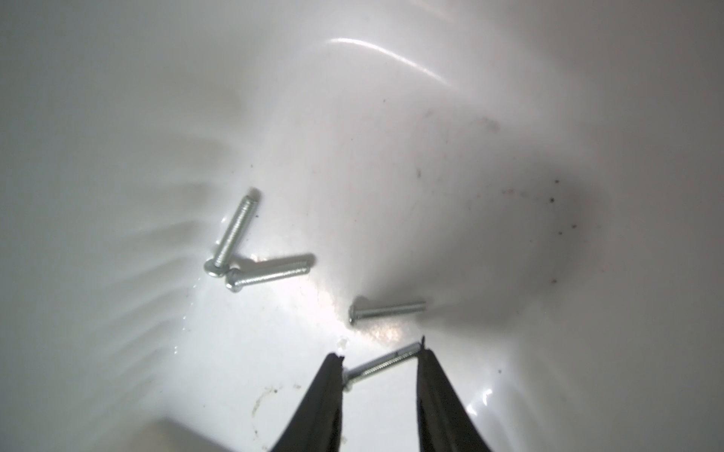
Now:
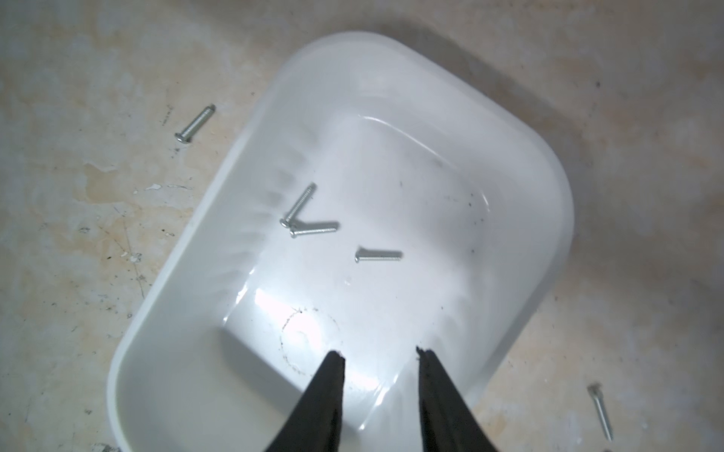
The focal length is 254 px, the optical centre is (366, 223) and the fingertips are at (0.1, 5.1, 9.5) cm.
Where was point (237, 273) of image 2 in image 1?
[159, 352]
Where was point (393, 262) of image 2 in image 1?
[414, 314]
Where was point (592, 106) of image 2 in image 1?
out of view
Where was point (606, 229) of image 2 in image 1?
out of view
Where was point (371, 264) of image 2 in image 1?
[377, 321]
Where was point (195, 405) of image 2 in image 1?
out of view
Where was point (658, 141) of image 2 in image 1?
out of view
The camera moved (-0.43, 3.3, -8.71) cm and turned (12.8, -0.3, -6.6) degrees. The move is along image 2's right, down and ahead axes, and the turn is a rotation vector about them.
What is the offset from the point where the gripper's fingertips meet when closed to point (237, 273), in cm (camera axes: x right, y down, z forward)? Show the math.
Same point in image 1: (159, 352)
Lens distortion: small
Without the rotation = (159, 352) rotated by (-12.8, 0.3, 6.6) degrees = (113, 403)
Parallax in y = 403 - 273 = 130 px
Pixels from centre = 403 - 223 = 180 px
Depth = (focal length × move down - pixels from centre × move ahead) / parallax = (254 × 3.3 - 180 × (-8.71)) / 130 = (838.2 - (-1567.8)) / 130 = 2406 / 130 = 18.5 cm
Right of the camera ≈ -9.4 cm
Down from the camera ≈ 3.4 cm
Offset = (right, down, depth) - fingertips = (-9.4, 3.4, 18.5) - (0.1, 5.1, 9.5) = (-9.5, -1.7, 9.0) cm
Is that point where the fingertips would close? no
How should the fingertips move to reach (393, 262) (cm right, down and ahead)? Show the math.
Same point in image 1: (414, 314)
Lens distortion: small
Without the rotation = (414, 314) rotated by (-12.8, 0.3, 6.6) degrees = (406, 391)
Parallax in y = 391 - 262 = 129 px
Pixels from centre = 391 - 223 = 168 px
Depth = (focal length × move down - pixels from centre × move ahead) / parallax = (254 × 3.3 - 168 × (-8.71)) / 129 = (838.2 - (-1463.28)) / 129 = 2301.48 / 129 = 17.8 cm
Right of the camera = (x - centre x) × depth / focal length = (393 - 366) × 17.8 / 254 = 1.9 cm
Down from the camera = (y - centre y) × depth / focal length = (262 - 223) × 17.8 / 254 = 2.7 cm
Offset = (right, down, depth) - fingertips = (1.9, 2.7, 17.8) - (0.1, 5.1, 9.5) = (1.8, -2.4, 8.3) cm
Is that point where the fingertips would close? no
